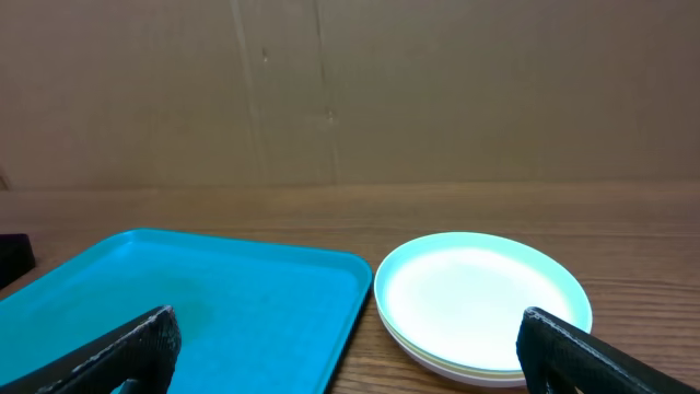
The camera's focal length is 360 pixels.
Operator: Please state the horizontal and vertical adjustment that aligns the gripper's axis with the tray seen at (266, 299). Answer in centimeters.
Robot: The gripper should go 8.9cm to the left and 19.0cm down.
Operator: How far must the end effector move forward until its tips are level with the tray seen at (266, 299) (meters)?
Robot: 0.230m along the approach axis.
